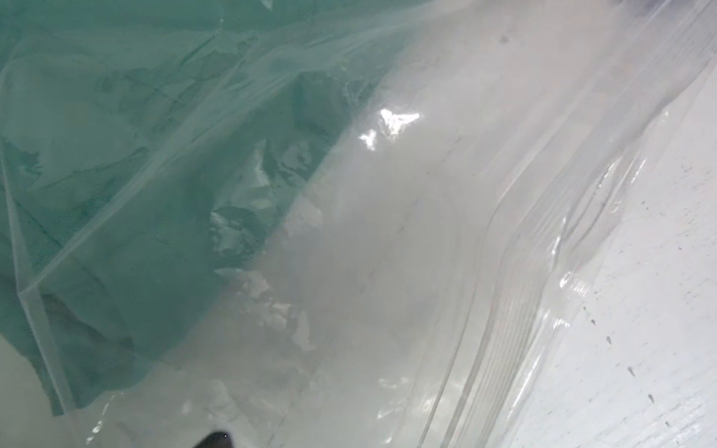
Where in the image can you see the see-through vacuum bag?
[565, 204]

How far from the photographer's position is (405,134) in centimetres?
29.3

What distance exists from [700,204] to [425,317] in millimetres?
169

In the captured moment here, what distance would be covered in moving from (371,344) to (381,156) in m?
0.094

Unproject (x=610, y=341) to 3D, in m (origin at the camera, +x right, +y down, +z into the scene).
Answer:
(0.135, 0.060, 0.259)

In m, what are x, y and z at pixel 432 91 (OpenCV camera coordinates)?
(0.044, -0.072, 0.294)

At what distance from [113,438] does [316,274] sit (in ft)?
0.375

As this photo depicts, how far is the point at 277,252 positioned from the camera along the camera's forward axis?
0.295 meters

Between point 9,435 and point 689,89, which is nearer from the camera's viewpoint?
point 689,89

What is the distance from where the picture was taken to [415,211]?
11.25 inches

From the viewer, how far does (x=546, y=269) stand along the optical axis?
26.9 centimetres

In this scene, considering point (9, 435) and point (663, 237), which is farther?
point (9, 435)

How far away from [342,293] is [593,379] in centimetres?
13.9

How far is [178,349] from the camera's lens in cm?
29.6

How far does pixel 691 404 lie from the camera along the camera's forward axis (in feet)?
0.812

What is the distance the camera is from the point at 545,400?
0.261 meters

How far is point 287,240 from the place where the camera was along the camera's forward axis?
295 millimetres
